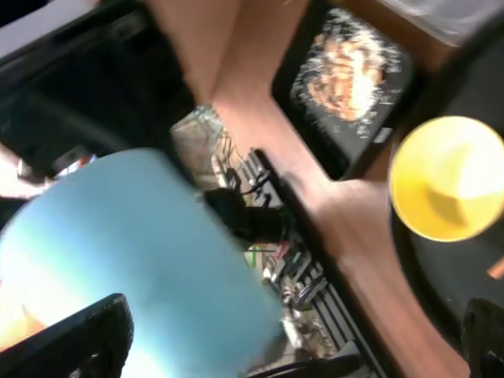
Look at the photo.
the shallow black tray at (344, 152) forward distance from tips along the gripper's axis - 415 millimeters.
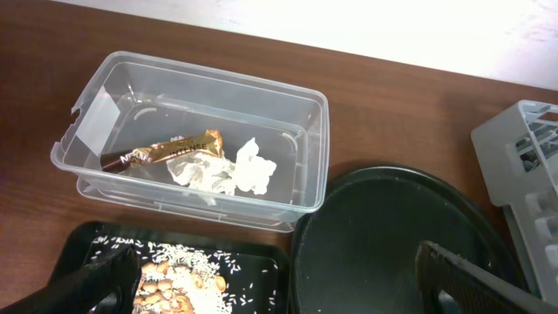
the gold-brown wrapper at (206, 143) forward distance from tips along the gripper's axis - 301 millimeters.
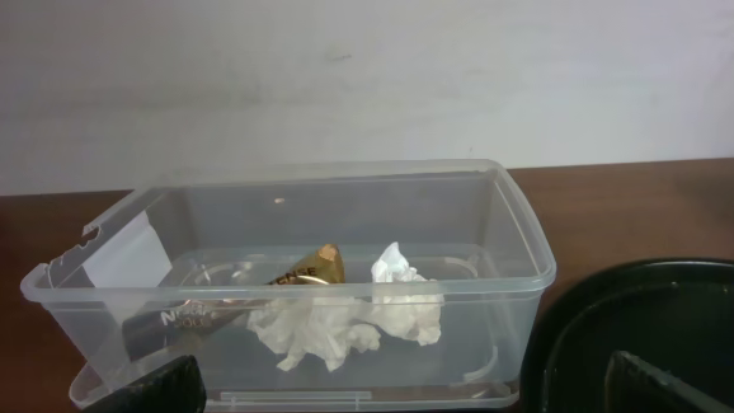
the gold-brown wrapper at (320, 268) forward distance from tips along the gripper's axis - 212 millimeters.
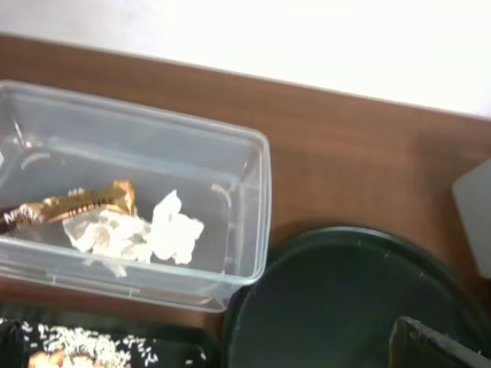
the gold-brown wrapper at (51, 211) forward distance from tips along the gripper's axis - 297 millimeters.
